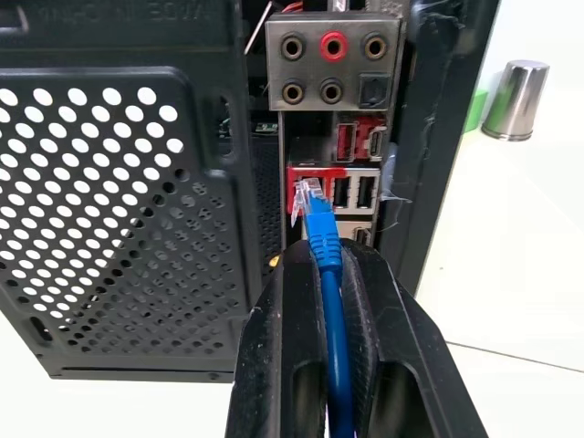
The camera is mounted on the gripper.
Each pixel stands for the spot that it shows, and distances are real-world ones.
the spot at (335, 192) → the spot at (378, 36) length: 5.3 centimetres
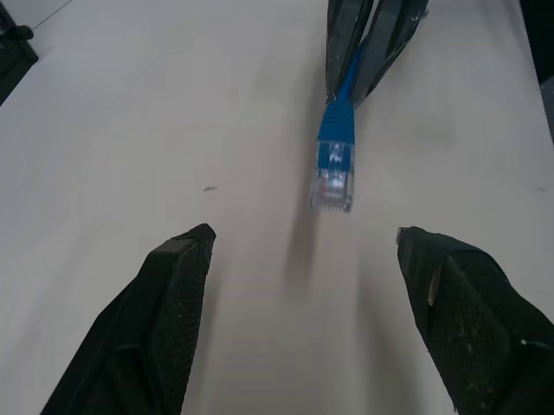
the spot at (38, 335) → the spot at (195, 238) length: 9.6 centimetres
